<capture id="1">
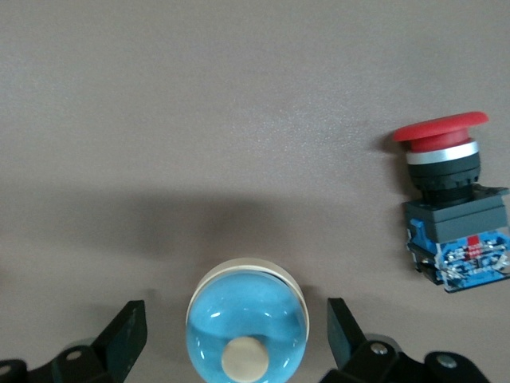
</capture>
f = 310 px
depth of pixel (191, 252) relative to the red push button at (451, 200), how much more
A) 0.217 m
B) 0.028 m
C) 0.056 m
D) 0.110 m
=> B
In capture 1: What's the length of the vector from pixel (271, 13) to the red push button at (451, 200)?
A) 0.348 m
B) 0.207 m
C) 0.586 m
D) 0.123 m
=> D
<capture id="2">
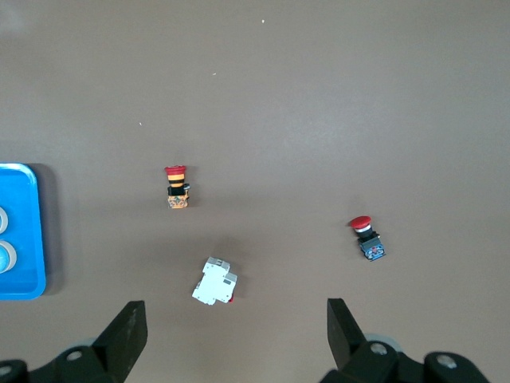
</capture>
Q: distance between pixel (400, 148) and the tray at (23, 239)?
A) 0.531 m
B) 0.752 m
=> B
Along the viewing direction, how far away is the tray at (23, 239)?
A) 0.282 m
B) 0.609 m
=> B
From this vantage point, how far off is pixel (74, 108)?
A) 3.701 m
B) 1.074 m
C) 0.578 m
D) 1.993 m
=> C
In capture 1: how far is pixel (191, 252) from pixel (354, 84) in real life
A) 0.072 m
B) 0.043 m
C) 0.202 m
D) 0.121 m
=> D
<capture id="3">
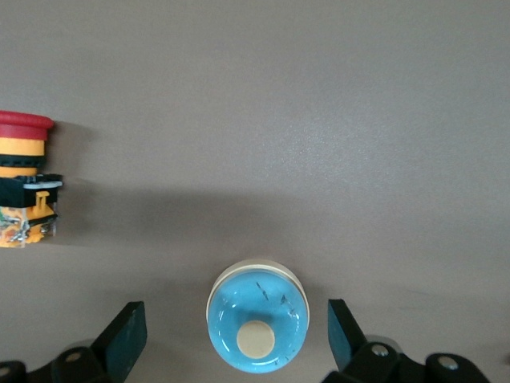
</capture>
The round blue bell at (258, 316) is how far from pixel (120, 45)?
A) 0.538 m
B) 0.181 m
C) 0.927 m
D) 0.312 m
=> B
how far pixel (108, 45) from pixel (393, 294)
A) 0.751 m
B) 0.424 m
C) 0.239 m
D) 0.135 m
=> C
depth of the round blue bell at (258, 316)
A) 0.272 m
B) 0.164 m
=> B
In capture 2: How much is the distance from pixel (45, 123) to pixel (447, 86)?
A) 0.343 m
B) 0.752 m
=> B
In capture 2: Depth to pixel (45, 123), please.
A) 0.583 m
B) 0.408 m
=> A
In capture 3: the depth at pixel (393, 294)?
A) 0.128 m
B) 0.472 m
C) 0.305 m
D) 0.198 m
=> D
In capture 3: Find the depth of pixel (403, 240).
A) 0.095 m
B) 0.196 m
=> B
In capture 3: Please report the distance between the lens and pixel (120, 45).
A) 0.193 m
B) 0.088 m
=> A
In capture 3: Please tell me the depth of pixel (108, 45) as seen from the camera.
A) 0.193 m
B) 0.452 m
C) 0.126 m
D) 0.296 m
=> A
